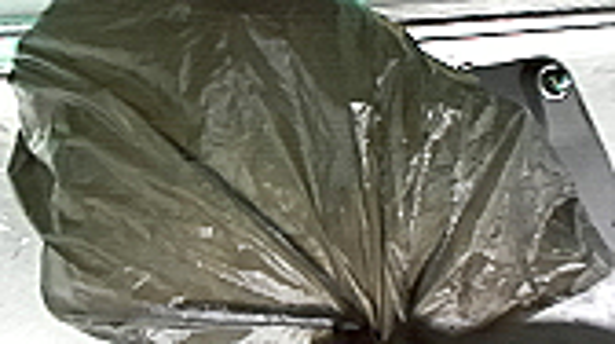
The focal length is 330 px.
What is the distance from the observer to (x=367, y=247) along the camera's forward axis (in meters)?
0.128

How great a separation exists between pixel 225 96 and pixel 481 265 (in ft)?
0.420

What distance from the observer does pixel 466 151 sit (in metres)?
0.141

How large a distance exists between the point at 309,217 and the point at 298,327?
4.5cm

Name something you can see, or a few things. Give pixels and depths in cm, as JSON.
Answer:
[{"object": "trash bag", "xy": [228, 173], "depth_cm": 13.8}]

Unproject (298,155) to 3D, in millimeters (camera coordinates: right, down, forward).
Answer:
(-4, -7, 136)

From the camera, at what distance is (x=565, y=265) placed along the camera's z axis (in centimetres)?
15.1

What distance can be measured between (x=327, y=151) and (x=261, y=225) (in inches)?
1.55

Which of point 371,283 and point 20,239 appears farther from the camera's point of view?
point 20,239

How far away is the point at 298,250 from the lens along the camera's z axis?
128mm

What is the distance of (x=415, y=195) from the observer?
132mm

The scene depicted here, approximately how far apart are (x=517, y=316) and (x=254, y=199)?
0.126 metres

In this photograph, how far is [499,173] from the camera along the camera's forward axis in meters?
0.143

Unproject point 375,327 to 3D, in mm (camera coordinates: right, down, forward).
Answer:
(26, 59, 125)

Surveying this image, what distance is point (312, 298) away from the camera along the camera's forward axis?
0.126 metres

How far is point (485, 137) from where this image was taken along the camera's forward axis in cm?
14.8

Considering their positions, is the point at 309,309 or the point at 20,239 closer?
the point at 309,309
